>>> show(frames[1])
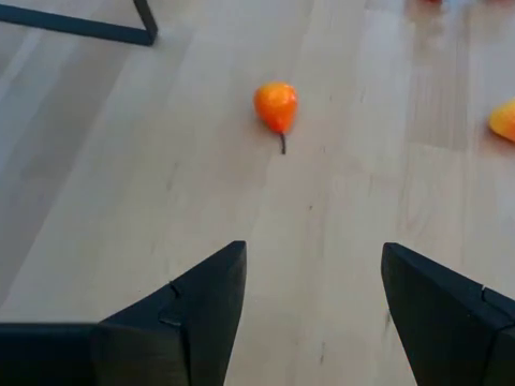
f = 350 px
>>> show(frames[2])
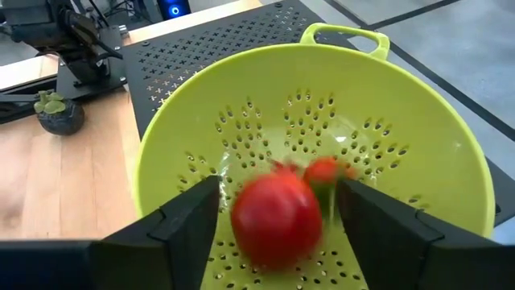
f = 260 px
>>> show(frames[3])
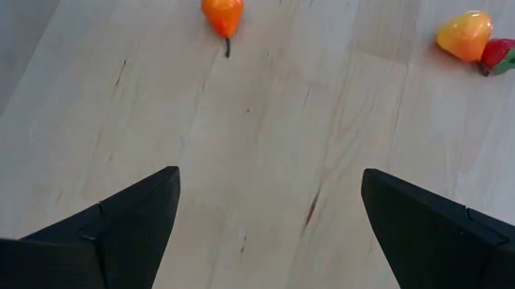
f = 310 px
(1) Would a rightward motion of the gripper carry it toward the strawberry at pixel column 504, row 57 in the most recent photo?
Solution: Yes.
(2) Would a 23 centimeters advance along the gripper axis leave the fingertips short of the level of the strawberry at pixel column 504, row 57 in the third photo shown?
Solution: No.
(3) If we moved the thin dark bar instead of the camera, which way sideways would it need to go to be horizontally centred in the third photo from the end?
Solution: Right.
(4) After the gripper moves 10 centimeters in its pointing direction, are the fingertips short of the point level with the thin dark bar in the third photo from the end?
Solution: Yes.
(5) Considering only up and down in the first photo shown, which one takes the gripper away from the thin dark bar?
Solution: Down.
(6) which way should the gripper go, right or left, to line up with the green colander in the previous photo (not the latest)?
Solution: Right.
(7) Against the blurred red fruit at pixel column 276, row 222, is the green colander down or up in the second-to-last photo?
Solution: Up.
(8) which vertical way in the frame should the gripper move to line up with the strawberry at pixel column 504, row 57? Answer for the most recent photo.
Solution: Up.
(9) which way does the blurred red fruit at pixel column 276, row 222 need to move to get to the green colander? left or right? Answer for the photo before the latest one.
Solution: Right.
